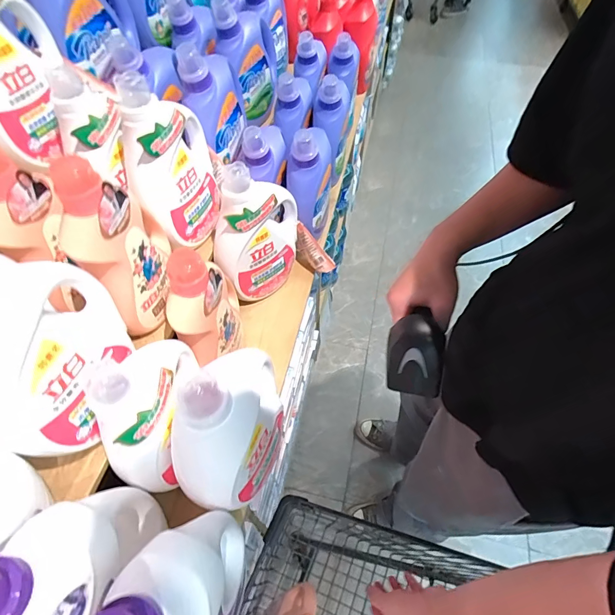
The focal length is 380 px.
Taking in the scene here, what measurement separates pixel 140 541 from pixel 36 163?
659 mm

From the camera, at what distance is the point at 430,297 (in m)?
0.48

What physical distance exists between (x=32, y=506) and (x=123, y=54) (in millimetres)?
781

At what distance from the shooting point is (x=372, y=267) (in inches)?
81.98

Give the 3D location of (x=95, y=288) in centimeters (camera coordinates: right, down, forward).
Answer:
(-30.7, -2.8, 54.4)

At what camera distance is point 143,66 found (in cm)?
75.9

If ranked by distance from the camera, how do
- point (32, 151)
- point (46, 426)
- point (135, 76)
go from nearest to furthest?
point (46, 426) → point (135, 76) → point (32, 151)

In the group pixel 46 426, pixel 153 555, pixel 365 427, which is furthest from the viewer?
pixel 365 427

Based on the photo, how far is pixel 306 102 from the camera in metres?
1.03

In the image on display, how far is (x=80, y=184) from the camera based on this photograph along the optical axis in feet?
1.55

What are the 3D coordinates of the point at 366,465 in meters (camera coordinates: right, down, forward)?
(0.226, 0.607, 1.444)

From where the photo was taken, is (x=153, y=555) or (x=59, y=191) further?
(x=59, y=191)

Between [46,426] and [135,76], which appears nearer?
[46,426]

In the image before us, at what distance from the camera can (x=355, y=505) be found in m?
1.36

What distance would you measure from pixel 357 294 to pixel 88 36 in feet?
4.81

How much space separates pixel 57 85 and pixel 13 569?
2.125ft

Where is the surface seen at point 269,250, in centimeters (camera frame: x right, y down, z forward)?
(-8.0, -12.1, 79.5)

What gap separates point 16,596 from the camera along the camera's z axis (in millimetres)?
338

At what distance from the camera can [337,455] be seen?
1486 millimetres

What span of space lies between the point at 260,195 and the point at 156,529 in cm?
56.9

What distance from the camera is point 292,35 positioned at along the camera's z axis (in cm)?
128.7

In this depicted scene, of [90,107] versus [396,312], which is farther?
[90,107]

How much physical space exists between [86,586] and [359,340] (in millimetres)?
1513
